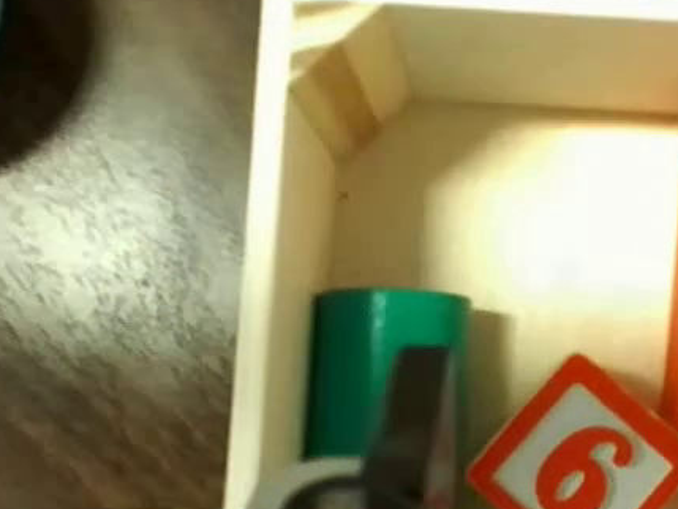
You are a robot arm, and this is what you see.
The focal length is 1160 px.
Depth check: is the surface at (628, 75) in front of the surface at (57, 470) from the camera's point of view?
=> yes
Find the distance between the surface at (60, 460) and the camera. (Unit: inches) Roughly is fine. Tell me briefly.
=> Around 10 in.
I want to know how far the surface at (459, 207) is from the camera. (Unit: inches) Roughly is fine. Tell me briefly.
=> Approximately 9 in.
